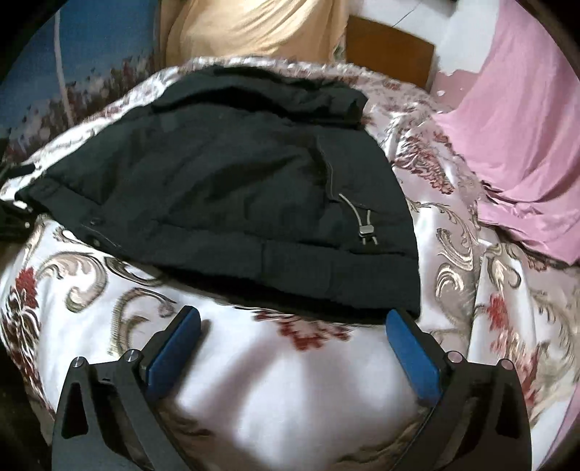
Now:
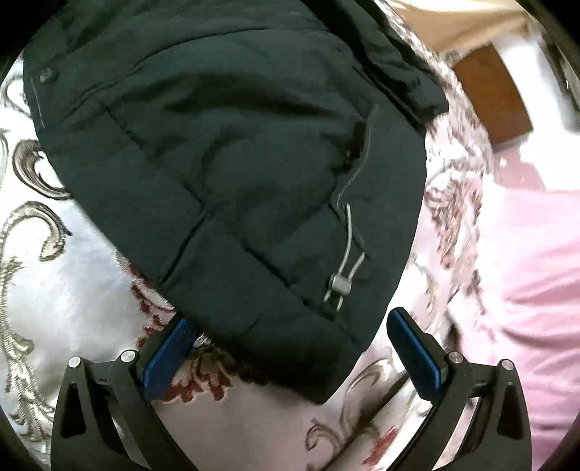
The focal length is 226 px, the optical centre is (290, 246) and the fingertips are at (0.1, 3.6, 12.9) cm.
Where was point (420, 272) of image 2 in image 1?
[428, 207]
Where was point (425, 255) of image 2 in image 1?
[425, 196]
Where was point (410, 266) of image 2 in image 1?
[418, 209]
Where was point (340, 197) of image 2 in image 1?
[332, 193]
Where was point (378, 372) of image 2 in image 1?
[450, 277]
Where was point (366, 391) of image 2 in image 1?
[455, 296]
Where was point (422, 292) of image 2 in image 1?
[438, 213]
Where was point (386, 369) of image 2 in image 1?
[454, 274]
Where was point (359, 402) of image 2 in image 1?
[456, 306]
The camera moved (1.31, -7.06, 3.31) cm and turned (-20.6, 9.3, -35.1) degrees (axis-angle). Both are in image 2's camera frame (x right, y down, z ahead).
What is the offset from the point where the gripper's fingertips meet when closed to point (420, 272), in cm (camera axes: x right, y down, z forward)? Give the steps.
In image 1: (428, 207)
Lens distortion: noticeable, but triangulation still works here
With the camera's turn undone = (428, 207) rotated by (20.6, -9.3, 35.1) degrees = (411, 206)
Shift in y = 206 - 272 = -66 px
Pixels from centre = 206 - 246 = -40 px
Depth = (focal length * move down - pixels from centre * move ahead) / shift = (226 * (-7.06) - (-40) * 3.31) / (-66) = (-1595.56 - (-132.4)) / (-66) = -1463.16 / (-66) = 22.2 cm
Right of the camera ≈ 14.6 cm
Down from the camera ≈ 3.0 cm
From the fingertips = (right, down, depth) - fingertips = (14.6, 3.0, 22.2) - (0.1, 3.6, 12.9) = (14.5, -0.6, 9.3) cm
Between the fingers? no
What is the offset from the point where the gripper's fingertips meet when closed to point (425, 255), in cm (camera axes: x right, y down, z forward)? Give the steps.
In image 1: (425, 196)
Lens distortion: too large to triangulate
Depth by eye ≈ 25.9 cm
Right of the camera ≈ 17.8 cm
Down from the camera ≈ 1.2 cm
From the fingertips = (right, down, depth) - fingertips = (17.8, 1.2, 25.9) - (0.1, 3.6, 12.9) = (17.7, -2.4, 13.0) cm
Between the fingers? no
